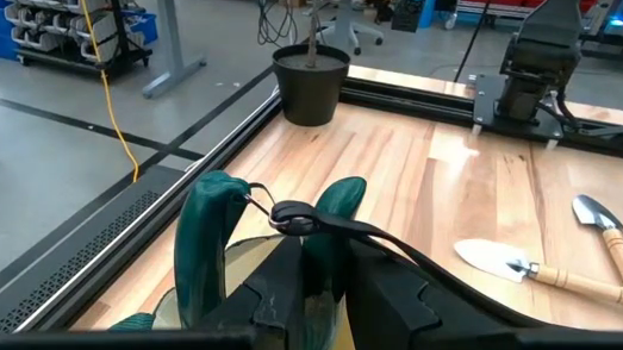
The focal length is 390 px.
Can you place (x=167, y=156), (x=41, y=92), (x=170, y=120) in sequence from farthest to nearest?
1. (x=41, y=92)
2. (x=170, y=120)
3. (x=167, y=156)

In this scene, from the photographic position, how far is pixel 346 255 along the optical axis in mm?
96

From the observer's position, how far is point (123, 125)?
2242mm

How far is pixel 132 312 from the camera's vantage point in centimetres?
33.0

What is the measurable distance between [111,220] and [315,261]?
25.83 inches

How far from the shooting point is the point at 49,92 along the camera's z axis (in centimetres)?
253.5

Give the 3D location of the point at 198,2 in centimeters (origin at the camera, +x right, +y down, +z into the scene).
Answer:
(-131.3, -198.5, 444.1)

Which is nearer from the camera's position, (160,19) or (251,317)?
(251,317)

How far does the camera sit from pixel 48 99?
8.057 ft

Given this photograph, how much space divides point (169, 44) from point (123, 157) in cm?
110.4

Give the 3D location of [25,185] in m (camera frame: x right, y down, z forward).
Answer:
(-1.366, 0.047, 1.747)

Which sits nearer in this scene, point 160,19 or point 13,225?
point 13,225

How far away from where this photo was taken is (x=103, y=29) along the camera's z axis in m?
2.539

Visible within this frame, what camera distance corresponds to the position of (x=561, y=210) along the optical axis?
1.586ft

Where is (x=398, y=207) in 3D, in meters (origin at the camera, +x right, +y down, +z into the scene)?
(0.104, 0.040, 0.470)

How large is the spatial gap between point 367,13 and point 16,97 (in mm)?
3189

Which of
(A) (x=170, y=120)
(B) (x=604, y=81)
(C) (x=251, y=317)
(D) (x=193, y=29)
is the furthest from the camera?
(D) (x=193, y=29)

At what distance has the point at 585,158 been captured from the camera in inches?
22.92

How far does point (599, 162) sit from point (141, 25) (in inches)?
131.88

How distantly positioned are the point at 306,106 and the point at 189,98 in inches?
85.75

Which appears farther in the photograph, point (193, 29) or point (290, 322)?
point (193, 29)

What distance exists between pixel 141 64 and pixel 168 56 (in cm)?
40.1

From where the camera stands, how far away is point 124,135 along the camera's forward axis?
215.7 centimetres
